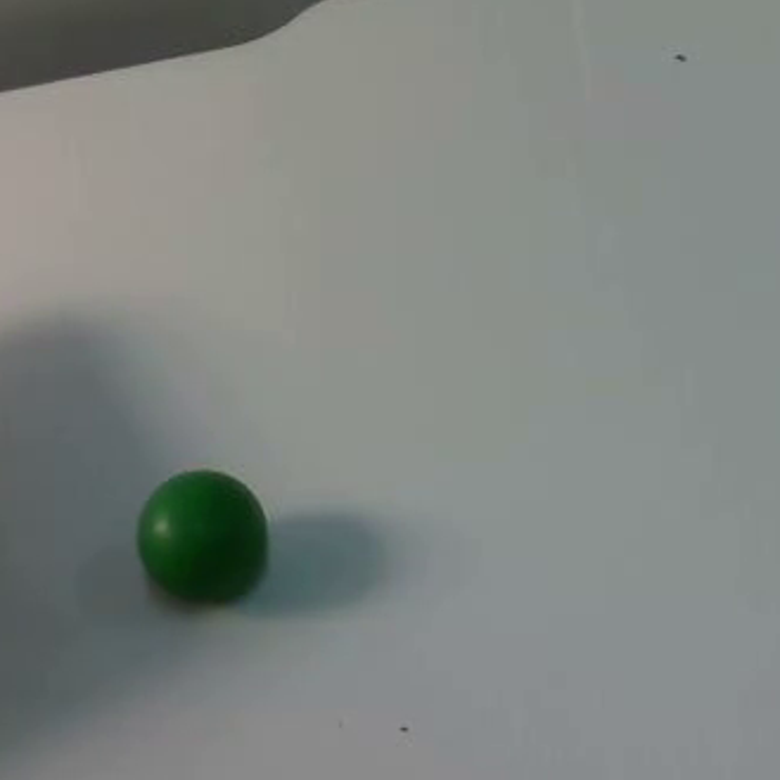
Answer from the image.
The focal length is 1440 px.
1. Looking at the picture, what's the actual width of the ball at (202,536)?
43 mm
